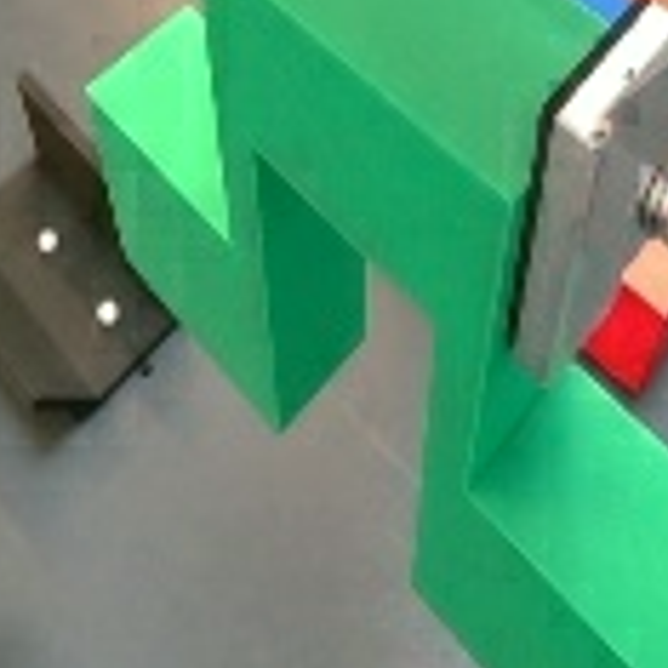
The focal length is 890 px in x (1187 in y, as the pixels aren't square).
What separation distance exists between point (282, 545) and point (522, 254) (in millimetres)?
295

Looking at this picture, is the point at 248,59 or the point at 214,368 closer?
the point at 248,59

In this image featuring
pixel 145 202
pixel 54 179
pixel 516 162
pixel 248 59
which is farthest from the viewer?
pixel 54 179

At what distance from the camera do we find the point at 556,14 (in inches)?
5.07

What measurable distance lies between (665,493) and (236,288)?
0.092m

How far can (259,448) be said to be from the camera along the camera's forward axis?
0.424 m

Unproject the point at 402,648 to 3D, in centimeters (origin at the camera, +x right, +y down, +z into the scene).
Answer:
(3.0, 10.2, 38.2)

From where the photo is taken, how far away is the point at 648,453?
0.160 meters

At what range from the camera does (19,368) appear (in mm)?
402

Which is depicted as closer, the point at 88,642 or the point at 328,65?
the point at 328,65

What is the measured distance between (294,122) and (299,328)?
0.061 meters

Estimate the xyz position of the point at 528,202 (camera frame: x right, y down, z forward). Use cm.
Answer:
(2.6, -1.3, 11.7)

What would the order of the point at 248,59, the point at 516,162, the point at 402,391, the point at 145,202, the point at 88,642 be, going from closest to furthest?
the point at 516,162 → the point at 248,59 → the point at 145,202 → the point at 88,642 → the point at 402,391

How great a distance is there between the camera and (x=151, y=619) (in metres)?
0.389

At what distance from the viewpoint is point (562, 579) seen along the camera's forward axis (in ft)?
0.493

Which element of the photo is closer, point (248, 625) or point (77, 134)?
point (248, 625)

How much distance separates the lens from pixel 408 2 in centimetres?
13.1

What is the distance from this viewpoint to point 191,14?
0.706ft

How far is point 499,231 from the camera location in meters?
0.117

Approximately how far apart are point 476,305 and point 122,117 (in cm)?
10.6

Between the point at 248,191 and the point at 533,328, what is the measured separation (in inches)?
2.48

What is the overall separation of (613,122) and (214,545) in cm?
32.6

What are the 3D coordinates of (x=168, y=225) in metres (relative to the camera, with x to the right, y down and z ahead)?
(-0.038, -0.019, 0.206)
